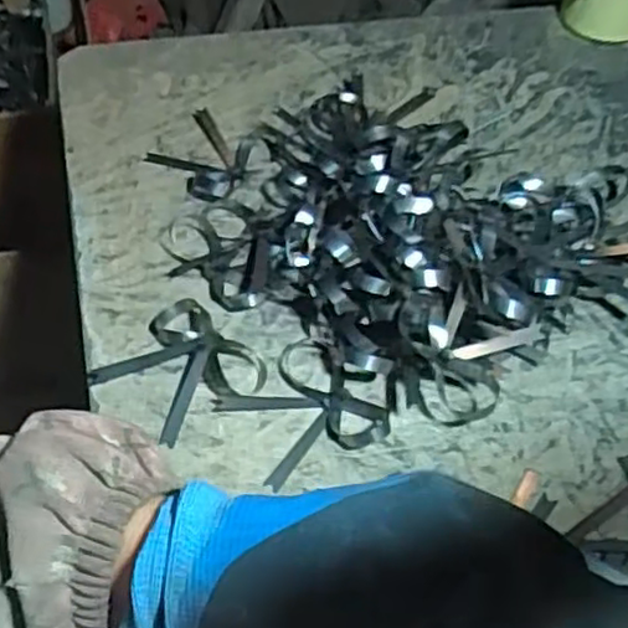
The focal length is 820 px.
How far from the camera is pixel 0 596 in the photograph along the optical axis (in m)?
0.223

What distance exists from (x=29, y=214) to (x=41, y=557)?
0.863 meters

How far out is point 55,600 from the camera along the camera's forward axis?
0.222m

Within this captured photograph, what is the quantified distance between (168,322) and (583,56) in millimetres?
479

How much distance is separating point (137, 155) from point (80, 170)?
4.6 centimetres

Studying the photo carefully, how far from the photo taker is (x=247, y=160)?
67.2 cm

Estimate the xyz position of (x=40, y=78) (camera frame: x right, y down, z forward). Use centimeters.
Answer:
(-34.3, -28.4, 106.2)

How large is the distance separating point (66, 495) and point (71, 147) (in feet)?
1.592

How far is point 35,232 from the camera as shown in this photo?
1029 millimetres

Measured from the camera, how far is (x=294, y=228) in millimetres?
587

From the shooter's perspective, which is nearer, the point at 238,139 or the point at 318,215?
the point at 318,215

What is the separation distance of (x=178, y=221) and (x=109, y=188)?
0.064 metres

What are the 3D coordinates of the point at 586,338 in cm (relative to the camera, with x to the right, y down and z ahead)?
(18.9, 2.1, 59.8)

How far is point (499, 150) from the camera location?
717mm

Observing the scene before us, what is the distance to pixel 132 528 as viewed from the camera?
22.5 centimetres

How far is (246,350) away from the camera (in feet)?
1.810

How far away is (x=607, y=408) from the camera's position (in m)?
0.560

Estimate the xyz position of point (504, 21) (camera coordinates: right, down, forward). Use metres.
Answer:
(0.170, -0.259, 0.832)

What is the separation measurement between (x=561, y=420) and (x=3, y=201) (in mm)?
737
